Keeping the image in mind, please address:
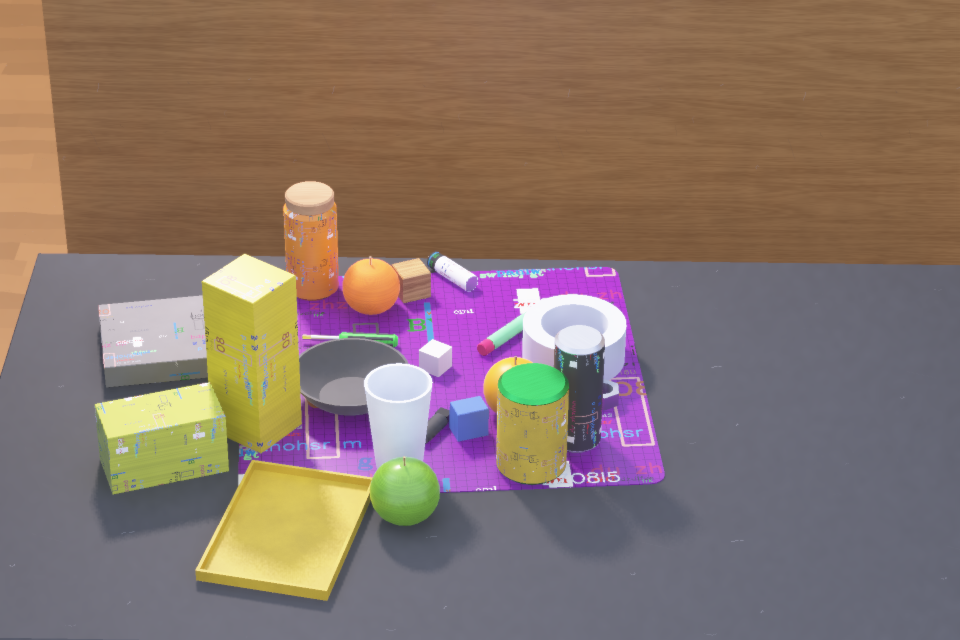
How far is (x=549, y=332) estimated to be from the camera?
8.937 feet

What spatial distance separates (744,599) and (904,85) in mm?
891

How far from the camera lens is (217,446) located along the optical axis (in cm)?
250.9

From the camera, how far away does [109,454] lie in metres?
2.47

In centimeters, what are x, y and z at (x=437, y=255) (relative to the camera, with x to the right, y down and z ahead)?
(-5.0, -7.7, 285.0)

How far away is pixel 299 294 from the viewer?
110.08 inches

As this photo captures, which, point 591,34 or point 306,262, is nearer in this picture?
point 306,262

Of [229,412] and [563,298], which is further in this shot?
[563,298]

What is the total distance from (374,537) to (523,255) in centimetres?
78.2

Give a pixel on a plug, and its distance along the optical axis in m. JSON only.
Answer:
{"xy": [437, 423], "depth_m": 2.581}

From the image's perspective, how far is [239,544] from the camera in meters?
2.42

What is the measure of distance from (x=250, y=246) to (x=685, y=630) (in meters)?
1.03

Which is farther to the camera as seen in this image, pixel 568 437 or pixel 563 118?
pixel 563 118

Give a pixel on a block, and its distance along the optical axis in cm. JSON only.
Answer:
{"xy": [469, 418], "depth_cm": 256.5}

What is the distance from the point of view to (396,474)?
2.42m

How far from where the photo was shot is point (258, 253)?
3.15 m

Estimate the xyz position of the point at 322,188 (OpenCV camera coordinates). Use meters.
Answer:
(-0.181, -0.151, 2.760)

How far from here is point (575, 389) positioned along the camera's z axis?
2.51m

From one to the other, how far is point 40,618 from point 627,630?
571mm
